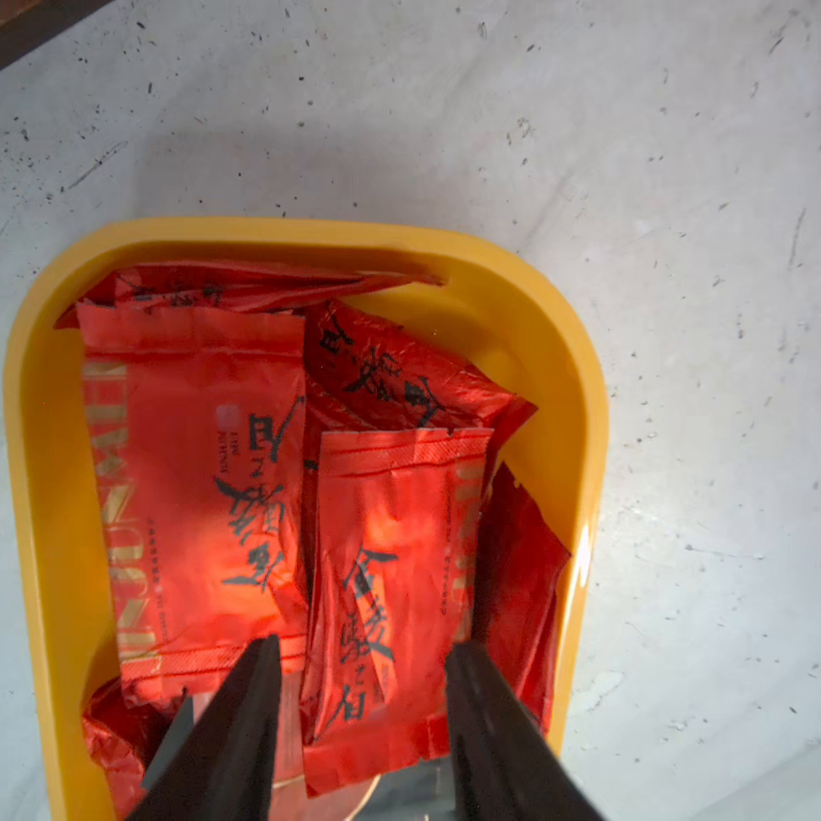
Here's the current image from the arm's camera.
Q: Suppose the lens faces north horizontally: is the yellow tray near 555,363 more to the east or west of the image centre?
A: East
Q: Would turning the camera left reduce the error in centring the yellow tray near 555,363?
A: No
